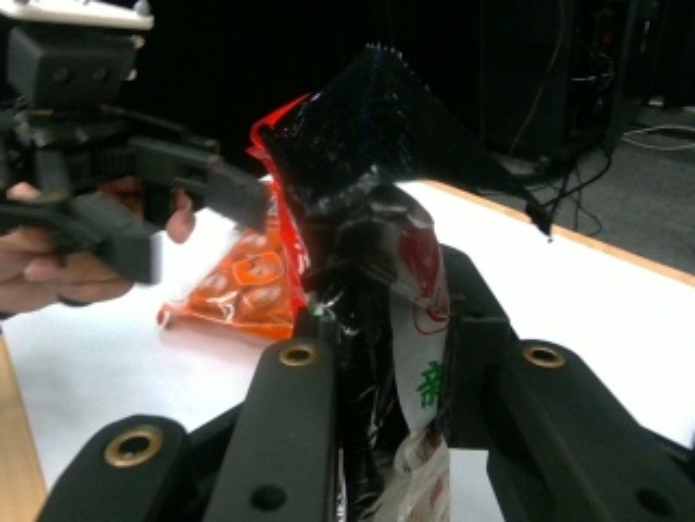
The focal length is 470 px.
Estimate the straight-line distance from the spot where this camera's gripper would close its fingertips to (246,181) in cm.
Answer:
13.5

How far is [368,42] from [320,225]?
164.2 cm

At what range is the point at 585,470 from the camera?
52mm

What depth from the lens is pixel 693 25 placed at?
1.706m

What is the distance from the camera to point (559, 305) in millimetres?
415

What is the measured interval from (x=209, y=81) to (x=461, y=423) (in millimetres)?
1307

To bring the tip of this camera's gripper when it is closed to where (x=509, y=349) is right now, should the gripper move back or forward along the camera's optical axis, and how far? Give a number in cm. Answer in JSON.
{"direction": "back", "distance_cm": 3.7}

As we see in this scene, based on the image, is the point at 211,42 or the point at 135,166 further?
the point at 211,42

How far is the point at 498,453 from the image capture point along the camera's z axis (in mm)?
77

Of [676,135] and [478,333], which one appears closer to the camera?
[478,333]

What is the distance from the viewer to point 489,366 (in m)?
0.078

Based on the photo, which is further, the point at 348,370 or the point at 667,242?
the point at 667,242

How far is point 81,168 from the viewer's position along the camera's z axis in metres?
0.231

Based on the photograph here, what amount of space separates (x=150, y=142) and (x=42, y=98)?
51 mm

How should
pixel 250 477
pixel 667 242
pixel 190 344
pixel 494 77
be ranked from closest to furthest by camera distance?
pixel 250 477, pixel 190 344, pixel 667 242, pixel 494 77

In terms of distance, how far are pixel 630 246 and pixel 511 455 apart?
1536 mm

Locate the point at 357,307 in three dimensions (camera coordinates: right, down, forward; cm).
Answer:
(0.2, 0.7, 7.4)

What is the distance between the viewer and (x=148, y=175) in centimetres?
24.4

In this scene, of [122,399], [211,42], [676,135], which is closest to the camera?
[122,399]

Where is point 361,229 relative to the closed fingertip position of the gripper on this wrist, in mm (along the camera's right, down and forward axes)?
(-6, -11, -42)

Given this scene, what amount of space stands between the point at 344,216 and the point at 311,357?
0.022 m

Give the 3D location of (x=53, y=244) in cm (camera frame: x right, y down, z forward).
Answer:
(-14.1, -0.8, 22.4)

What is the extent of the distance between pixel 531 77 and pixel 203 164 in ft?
4.806

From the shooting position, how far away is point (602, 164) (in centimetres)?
173.6

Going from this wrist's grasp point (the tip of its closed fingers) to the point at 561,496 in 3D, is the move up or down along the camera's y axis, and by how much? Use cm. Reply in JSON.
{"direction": "down", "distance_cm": 2.1}

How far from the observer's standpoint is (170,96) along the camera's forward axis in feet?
3.836

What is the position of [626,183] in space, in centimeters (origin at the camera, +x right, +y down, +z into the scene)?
(95.8, -26.5, 161.5)
